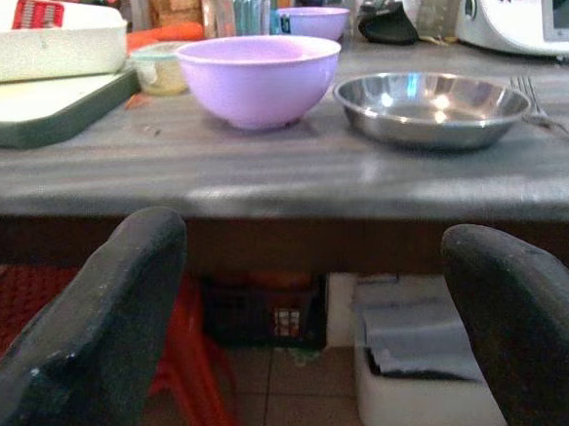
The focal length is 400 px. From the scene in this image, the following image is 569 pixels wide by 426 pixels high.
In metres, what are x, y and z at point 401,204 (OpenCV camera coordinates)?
(0.072, -0.005, 0.241)

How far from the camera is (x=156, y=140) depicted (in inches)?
13.06

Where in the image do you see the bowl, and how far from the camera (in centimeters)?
(259, 77), 28.4 centimeters

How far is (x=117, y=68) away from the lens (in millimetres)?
455

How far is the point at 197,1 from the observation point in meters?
0.733

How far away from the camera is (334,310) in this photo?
0.903 meters

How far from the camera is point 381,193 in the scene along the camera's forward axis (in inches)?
9.73

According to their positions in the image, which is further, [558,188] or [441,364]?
[441,364]

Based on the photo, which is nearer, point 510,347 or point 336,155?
point 510,347

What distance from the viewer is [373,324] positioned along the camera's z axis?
74.3cm

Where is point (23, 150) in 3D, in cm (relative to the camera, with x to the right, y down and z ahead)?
(-21.1, -5.1, 32.0)

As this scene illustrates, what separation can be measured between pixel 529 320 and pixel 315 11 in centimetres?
74.5

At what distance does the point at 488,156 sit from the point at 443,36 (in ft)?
1.898

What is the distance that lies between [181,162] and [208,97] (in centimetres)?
5.8

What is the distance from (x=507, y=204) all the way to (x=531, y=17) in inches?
18.34

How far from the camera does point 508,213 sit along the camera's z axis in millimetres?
236

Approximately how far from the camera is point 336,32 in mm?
665

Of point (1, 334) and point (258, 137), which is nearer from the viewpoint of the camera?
point (258, 137)
